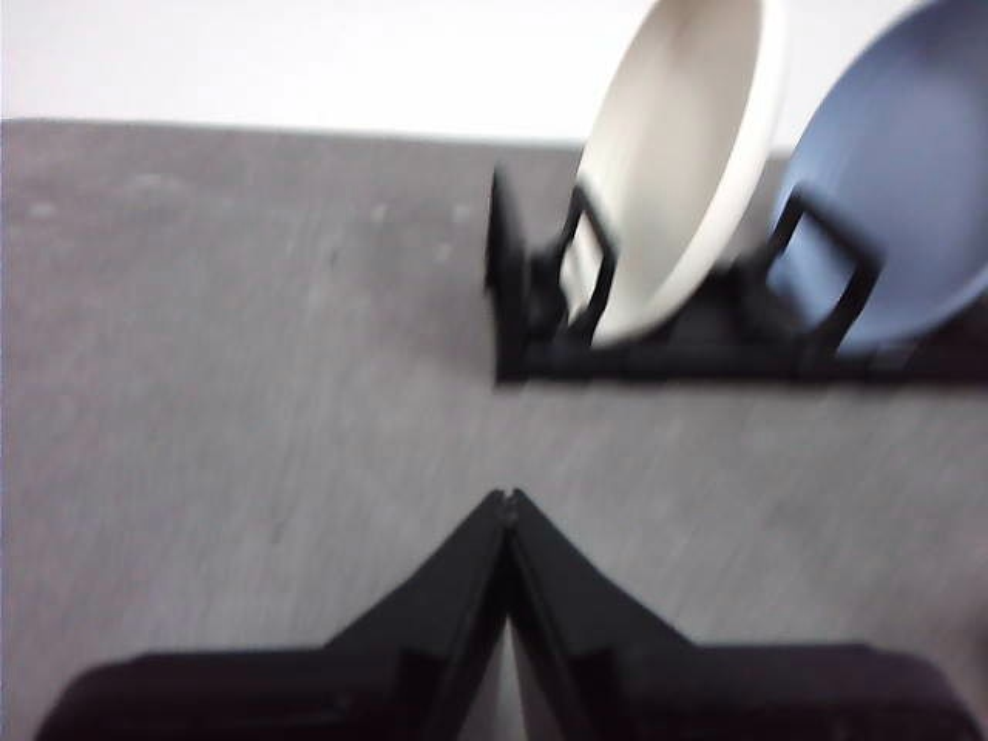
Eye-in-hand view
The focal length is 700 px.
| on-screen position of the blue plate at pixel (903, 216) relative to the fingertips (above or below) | above |
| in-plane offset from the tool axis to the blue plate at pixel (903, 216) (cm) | right: 23.4, up: 1.1 |
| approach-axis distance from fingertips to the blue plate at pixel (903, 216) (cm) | 31.7 |
